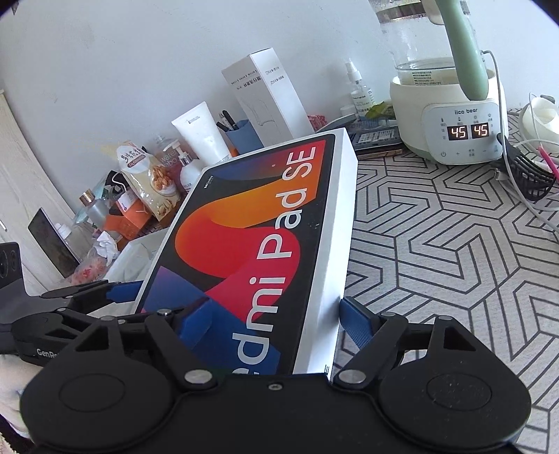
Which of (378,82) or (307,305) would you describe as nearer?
(307,305)

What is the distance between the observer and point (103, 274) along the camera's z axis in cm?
55.5

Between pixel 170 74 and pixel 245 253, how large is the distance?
1.827 ft

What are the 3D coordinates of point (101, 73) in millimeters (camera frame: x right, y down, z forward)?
(-489, -479, 496)

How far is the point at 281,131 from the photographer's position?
397mm

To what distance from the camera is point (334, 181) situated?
0.527ft

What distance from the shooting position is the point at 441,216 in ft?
0.720

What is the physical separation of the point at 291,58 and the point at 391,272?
0.422 metres

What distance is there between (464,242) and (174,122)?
0.471 metres

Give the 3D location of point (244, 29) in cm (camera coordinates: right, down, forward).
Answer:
(-5.7, -41.0, 37.2)

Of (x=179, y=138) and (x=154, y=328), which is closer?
(x=154, y=328)

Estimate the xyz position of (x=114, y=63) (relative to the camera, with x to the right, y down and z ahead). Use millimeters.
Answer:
(-427, -479, 468)

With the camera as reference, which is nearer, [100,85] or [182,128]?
[182,128]

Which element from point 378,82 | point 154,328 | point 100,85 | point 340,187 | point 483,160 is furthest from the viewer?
point 100,85

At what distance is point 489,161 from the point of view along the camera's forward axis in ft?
0.694

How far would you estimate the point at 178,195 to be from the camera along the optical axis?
0.572 m

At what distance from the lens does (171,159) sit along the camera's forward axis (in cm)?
56.9

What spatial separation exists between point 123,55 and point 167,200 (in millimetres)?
424

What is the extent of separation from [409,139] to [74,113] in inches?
38.37

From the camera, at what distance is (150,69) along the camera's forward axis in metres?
0.474

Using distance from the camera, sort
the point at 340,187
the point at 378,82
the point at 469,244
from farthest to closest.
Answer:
the point at 378,82 > the point at 469,244 > the point at 340,187

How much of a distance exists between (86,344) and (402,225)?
26.2 cm

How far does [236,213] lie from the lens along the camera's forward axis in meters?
0.190
